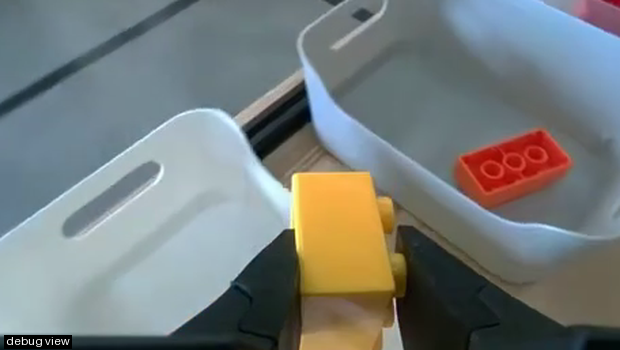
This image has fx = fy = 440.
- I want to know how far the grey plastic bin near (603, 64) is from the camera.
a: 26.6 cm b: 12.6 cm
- a: 26.6 cm
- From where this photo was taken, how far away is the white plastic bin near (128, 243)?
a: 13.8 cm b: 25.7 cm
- b: 25.7 cm
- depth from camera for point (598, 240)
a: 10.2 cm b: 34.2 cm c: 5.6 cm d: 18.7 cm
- d: 18.7 cm
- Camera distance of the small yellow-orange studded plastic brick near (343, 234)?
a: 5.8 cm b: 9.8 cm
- b: 9.8 cm
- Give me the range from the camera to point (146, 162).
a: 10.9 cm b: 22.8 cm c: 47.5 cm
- b: 22.8 cm
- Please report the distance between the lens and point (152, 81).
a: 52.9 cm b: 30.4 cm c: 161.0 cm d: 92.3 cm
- c: 161.0 cm
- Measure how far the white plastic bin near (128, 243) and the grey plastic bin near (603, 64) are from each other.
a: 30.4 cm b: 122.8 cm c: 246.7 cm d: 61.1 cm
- a: 30.4 cm
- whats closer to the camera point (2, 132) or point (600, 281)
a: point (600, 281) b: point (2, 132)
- a: point (600, 281)
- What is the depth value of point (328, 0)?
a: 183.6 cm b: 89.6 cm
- a: 183.6 cm
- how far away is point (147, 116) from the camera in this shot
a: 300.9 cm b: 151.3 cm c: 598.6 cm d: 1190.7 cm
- b: 151.3 cm
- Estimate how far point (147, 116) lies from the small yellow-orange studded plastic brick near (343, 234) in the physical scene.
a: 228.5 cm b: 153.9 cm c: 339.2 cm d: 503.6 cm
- b: 153.9 cm
